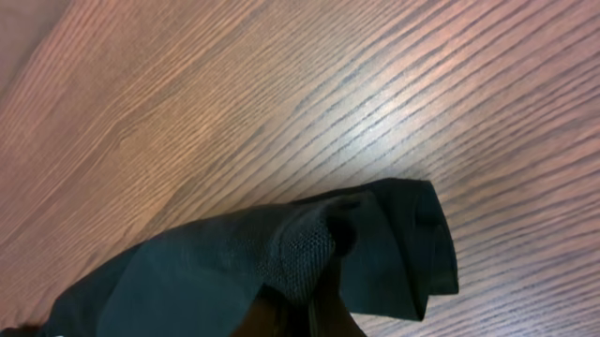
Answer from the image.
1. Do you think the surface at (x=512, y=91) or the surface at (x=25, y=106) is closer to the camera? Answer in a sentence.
The surface at (x=512, y=91) is closest.
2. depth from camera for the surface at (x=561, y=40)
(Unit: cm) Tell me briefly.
Somewhere near 18.7 centimetres.
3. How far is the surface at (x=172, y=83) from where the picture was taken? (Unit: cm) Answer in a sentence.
That's 29.9 centimetres.
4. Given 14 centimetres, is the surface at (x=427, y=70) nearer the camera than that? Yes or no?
no
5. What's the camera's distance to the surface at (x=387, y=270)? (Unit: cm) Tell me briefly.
21.7 centimetres, roughly.
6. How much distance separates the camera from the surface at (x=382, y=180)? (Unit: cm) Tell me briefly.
Roughly 23.0 centimetres.
